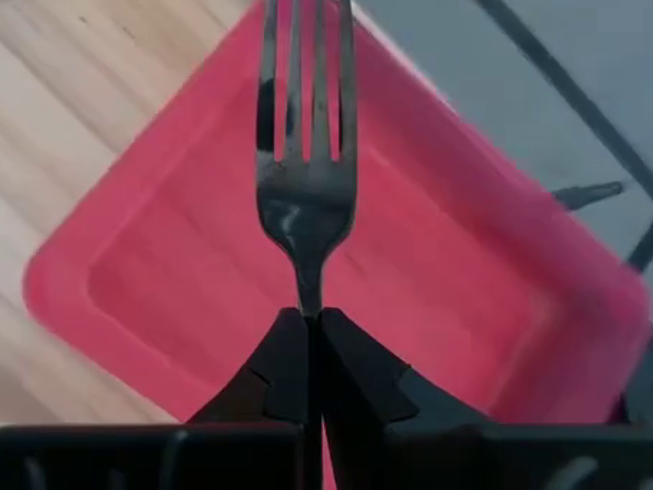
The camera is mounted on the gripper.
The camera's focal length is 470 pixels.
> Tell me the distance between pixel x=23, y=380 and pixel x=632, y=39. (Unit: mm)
around 1837mm
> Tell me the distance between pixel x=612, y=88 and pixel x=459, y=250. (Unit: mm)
around 1486mm
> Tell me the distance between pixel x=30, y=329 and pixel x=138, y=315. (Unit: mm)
around 52mm
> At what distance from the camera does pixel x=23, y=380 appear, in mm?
around 210mm
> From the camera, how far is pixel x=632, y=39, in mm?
around 1530mm
